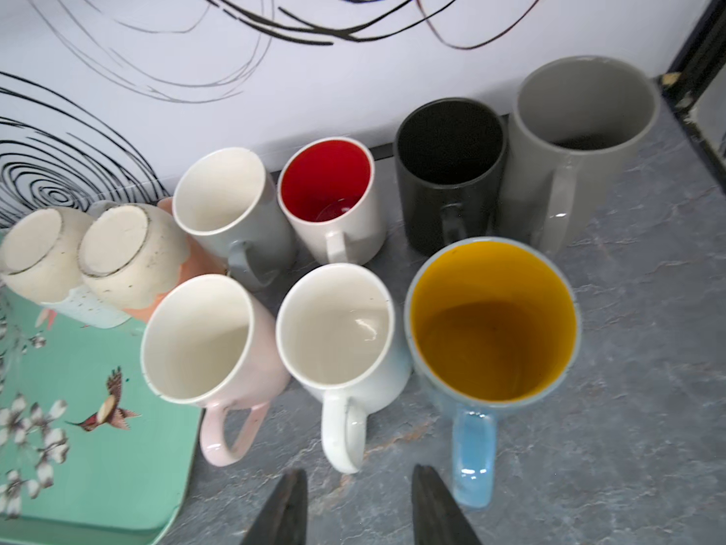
Question: Determine if the end effector, advanced 12 cm along its pointing direction, would still be short of the handle at column 476, row 424. (Y/N)
Answer: N

Question: How much reach is still needed along the approach axis to get level with the pale pink mug, in cm? Number only.
Answer: 15.4

Question: How far are the fingers' ends from the green tray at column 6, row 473, in cm? Number only.
Answer: 42.1

Question: Which direction, left or right, aligns the end effector with the pale pink mug?
Answer: left

